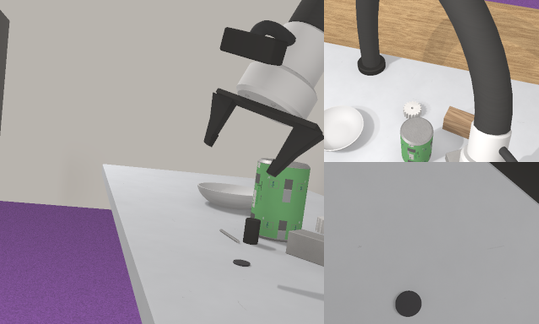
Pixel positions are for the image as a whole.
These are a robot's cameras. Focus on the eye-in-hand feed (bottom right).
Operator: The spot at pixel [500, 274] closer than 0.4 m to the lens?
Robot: Yes
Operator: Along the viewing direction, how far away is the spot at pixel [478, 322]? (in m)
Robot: About 0.229 m
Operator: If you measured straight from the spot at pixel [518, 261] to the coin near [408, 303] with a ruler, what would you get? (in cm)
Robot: About 9.3 cm
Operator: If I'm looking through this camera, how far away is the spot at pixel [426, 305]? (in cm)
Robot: About 22.2 cm
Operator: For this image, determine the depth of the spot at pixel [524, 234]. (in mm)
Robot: About 230 mm
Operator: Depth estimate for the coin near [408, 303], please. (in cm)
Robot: About 21.8 cm
